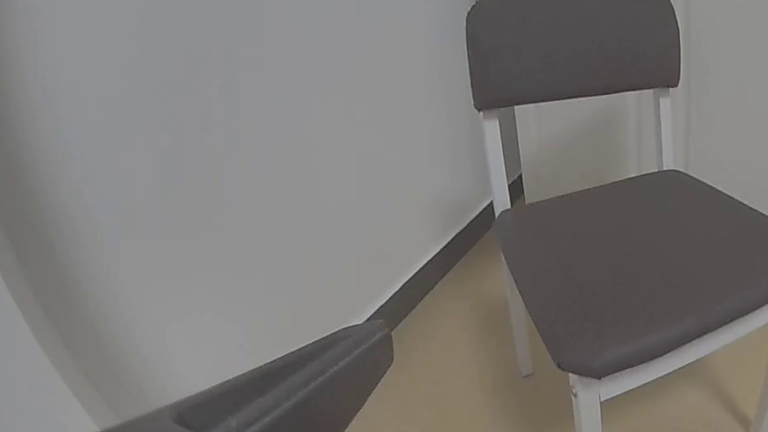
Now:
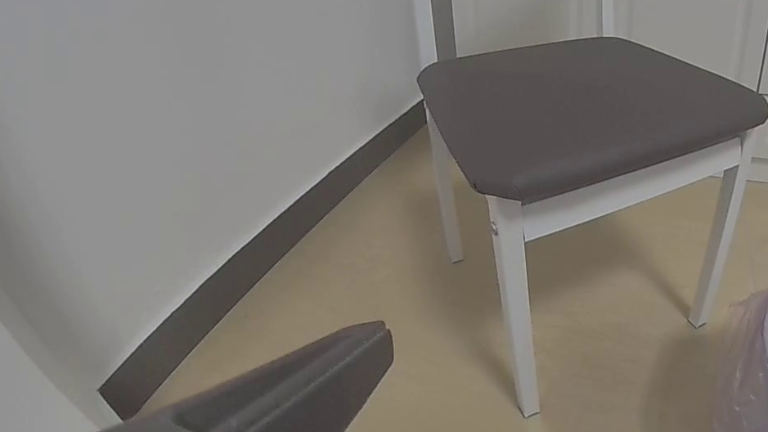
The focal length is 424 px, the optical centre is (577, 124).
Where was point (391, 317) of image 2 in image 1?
[466, 430]
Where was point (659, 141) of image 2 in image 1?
[720, 311]
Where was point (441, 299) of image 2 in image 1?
[513, 413]
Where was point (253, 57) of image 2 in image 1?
[334, 186]
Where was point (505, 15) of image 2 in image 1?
[568, 134]
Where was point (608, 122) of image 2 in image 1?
[673, 291]
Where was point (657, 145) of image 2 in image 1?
[718, 314]
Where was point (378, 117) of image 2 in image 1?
[448, 227]
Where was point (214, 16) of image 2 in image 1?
[298, 153]
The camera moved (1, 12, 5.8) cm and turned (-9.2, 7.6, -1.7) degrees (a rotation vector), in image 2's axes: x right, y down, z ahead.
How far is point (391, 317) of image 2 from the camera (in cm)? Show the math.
Same point in image 1: (466, 430)
Lens distortion: too large to triangulate
Estimated depth ≈ 70.1 cm
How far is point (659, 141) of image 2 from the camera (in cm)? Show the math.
Same point in image 1: (720, 311)
Lens distortion: too large to triangulate
Estimated depth ≈ 42.1 cm
